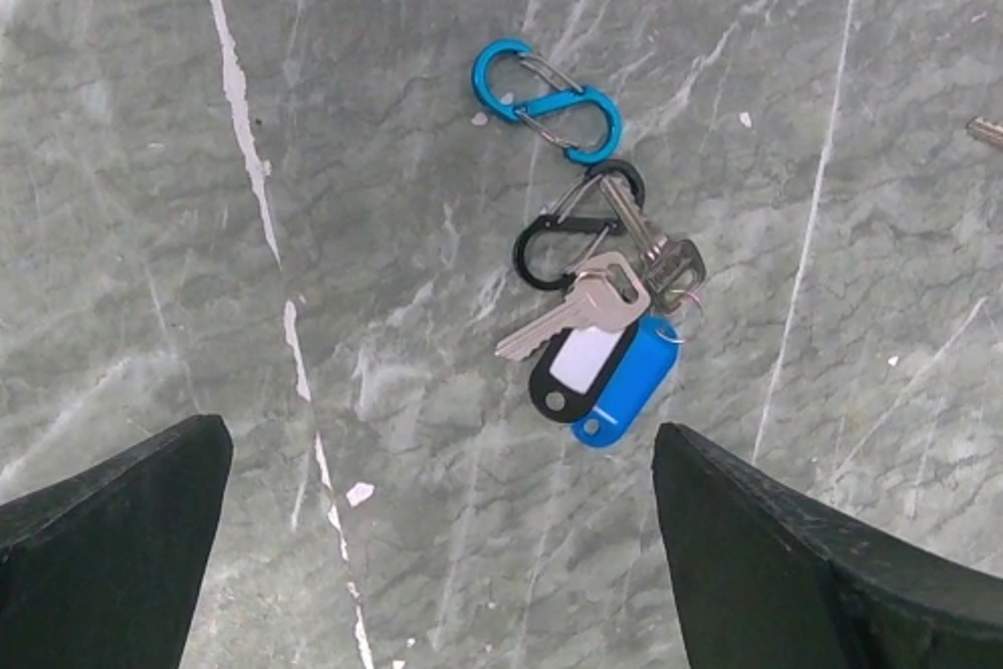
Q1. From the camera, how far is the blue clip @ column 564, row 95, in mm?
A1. approx. 243 mm

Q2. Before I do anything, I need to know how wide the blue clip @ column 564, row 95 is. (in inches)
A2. approx. 0.8 in

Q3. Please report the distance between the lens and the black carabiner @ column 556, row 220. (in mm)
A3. approx. 248 mm

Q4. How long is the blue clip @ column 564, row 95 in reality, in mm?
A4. approx. 52 mm

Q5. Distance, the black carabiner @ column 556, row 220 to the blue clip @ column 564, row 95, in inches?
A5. approx. 1.5 in

